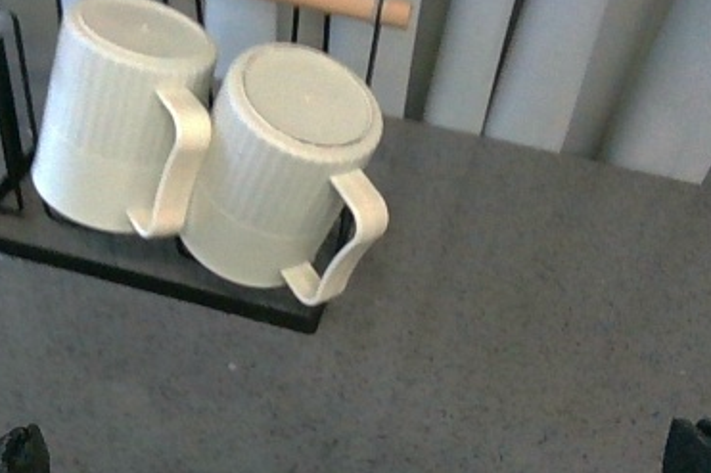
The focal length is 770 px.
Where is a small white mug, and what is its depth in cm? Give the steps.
Location: (123, 144)
Endpoints: (105, 230), (151, 3)
Apparent size = sqrt((151 - 105)**2 + (230 - 3)**2) = 232 px
Physical size ~ 12.3 cm
Distance = focal length * physical size / apparent size = 770 * 12.3 / 232 = 40.8 cm
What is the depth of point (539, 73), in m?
0.578
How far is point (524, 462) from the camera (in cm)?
39.7
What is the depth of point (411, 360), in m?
0.444
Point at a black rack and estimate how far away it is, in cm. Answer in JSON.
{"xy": [16, 226], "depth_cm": 50.2}
